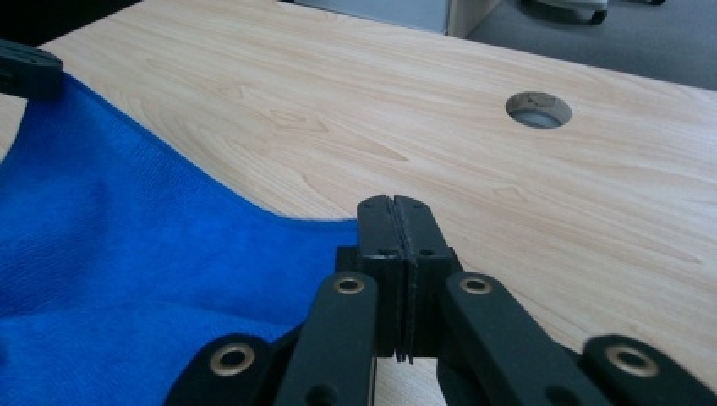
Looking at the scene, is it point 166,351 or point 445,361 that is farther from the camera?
point 166,351

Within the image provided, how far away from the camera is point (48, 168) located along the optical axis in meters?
0.22

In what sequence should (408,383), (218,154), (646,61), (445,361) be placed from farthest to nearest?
(646,61) > (218,154) > (408,383) > (445,361)

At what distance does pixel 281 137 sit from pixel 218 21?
0.26m

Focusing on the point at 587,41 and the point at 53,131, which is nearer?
the point at 53,131

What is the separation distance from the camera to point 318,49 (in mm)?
386

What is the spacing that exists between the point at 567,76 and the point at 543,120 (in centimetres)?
6.8

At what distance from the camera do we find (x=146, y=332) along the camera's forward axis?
0.637 ft

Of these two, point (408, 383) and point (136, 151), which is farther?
point (136, 151)

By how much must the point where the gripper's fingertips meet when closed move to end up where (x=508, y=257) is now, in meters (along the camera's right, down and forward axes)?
(0.077, 0.025, 0.096)

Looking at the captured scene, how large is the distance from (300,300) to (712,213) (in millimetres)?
247

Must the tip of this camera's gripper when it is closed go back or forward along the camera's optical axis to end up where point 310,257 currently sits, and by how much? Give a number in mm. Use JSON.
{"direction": "forward", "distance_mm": 101}

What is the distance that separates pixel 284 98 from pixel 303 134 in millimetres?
57

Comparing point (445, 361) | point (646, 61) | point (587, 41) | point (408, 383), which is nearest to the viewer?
point (445, 361)

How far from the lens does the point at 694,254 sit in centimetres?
20.1

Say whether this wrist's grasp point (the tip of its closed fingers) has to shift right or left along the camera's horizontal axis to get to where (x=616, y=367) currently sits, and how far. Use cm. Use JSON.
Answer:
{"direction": "right", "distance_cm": 2.8}

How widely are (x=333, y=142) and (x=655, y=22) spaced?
6.084ft

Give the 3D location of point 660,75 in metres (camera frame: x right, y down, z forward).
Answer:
(1.051, -0.442, 1.267)

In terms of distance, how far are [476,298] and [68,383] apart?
0.21 meters

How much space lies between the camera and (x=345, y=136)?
0.952ft

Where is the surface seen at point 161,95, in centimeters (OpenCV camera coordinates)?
(-18.9, -10.3, 35.2)

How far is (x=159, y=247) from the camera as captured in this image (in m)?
0.23

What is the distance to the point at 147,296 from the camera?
21.3cm

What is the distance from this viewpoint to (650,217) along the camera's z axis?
219 mm

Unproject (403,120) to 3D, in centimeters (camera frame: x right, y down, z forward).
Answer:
(3.7, -6.6, 29.7)

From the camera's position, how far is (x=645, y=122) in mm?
273

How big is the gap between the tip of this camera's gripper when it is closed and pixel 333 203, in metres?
0.14
